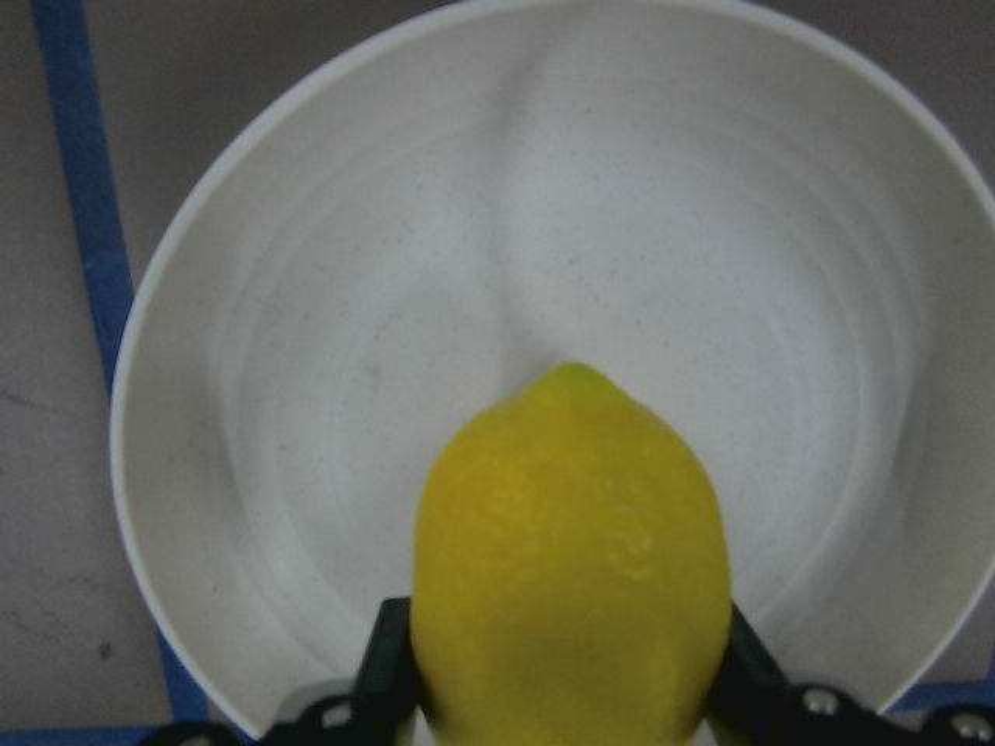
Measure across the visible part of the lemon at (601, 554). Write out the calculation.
True size ≈ 5.7 cm
Edges: (415, 554), (725, 554)
Size in the image = 725 − 415 = 310 px
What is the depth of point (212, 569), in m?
0.17
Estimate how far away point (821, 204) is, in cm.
15.6
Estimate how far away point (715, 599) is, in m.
0.13
